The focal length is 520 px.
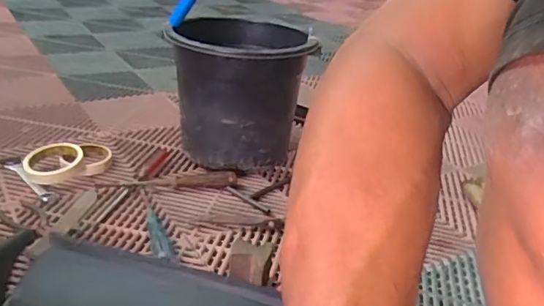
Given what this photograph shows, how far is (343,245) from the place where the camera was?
0.708 feet

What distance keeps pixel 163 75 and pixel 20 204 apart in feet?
2.52

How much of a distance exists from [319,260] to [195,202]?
641 mm

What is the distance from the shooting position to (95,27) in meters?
2.09

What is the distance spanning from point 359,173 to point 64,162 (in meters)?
0.80

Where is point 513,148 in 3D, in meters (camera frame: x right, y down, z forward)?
(0.072, -0.001, 0.155)

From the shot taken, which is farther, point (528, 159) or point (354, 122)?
point (354, 122)

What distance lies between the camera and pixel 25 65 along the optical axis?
1501mm

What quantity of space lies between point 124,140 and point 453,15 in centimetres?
90.4

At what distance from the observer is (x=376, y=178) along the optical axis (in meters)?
0.23

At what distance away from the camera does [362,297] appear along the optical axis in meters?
0.20

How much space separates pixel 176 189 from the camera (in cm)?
86.9

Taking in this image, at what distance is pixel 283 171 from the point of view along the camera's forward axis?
3.206ft

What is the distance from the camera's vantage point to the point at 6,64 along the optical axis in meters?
1.47

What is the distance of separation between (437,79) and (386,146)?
5.2cm

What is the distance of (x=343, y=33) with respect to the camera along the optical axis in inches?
88.02

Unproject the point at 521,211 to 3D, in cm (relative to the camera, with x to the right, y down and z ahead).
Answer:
(7.6, 1.8, 15.8)

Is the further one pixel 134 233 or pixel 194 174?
pixel 194 174

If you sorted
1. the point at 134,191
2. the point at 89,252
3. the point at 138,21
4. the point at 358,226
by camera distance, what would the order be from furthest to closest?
the point at 138,21
the point at 134,191
the point at 89,252
the point at 358,226

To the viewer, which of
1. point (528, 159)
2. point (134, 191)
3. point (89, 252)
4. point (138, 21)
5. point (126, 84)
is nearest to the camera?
point (528, 159)

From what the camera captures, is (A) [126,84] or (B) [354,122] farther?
(A) [126,84]

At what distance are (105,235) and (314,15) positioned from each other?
2.30 m

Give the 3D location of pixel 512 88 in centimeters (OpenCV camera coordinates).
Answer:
(7.2, -2.0, 15.6)
